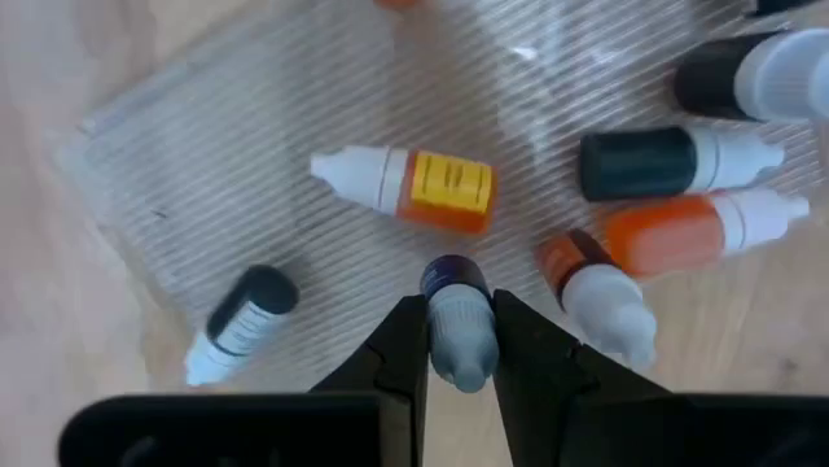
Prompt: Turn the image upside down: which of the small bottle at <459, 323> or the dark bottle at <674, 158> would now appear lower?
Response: the dark bottle

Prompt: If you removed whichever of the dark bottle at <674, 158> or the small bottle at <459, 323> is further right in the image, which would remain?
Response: the small bottle

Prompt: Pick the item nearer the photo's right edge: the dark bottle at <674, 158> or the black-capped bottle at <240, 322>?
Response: the dark bottle

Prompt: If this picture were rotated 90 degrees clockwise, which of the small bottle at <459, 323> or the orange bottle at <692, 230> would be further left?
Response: the small bottle

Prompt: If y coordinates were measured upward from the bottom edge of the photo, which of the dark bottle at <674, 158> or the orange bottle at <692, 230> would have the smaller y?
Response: the orange bottle

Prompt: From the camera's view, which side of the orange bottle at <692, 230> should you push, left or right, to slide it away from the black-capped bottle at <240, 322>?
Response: left

